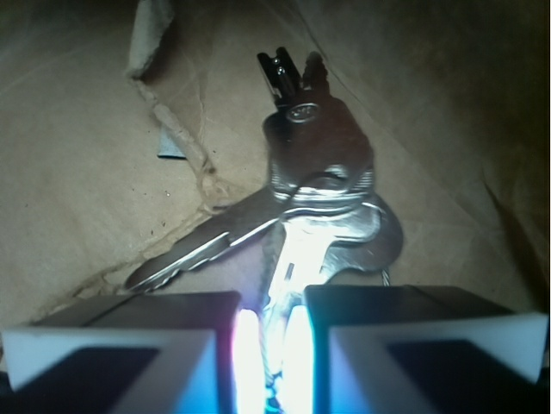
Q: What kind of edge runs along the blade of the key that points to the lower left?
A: A jagged, notched edge
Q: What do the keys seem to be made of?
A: Shiny metal
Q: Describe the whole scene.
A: A small bunch of silver keys lies on a brown, creased surface that looks like paper or cardboard, with a torn strip to the left. Two gripper fingers reach in from the bottom, and a bright light shines between them onto the keys. The corners of the picture are dim.
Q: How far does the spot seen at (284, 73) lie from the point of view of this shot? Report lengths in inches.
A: 3.4
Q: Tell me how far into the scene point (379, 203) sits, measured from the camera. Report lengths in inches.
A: 3.2
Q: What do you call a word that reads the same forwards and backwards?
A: A word that reads the same in both directions is called a palindrome.
